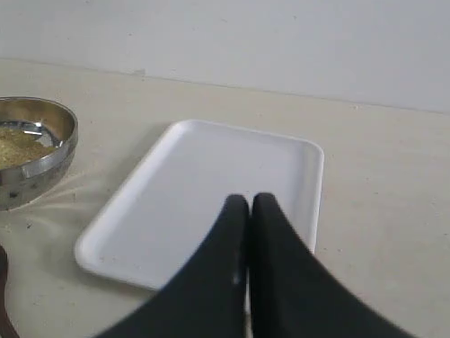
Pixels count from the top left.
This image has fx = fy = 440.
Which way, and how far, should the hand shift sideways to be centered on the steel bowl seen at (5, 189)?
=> In the left-right direction, the steel bowl seen at (5, 189) is displaced from the claw by 8.1 in to the left.
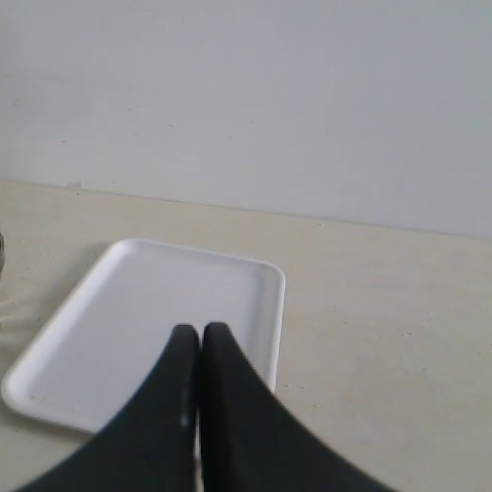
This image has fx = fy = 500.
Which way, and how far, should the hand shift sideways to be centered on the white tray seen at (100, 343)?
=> In the left-right direction, the white tray seen at (100, 343) is displaced from the claw by 3.3 in to the left.
